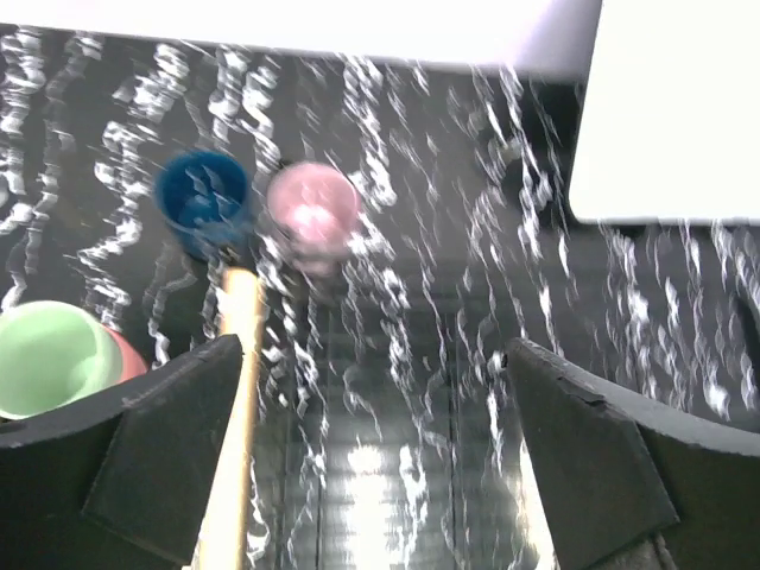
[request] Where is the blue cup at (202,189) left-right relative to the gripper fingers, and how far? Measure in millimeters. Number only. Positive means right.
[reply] -186
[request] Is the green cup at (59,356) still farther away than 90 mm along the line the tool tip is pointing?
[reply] Yes
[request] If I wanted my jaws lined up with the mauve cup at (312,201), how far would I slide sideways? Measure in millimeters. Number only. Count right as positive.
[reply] -76
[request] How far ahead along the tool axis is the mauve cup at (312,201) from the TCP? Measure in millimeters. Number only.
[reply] 321
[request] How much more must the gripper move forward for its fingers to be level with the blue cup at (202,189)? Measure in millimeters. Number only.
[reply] 306
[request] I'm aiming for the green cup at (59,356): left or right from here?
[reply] left
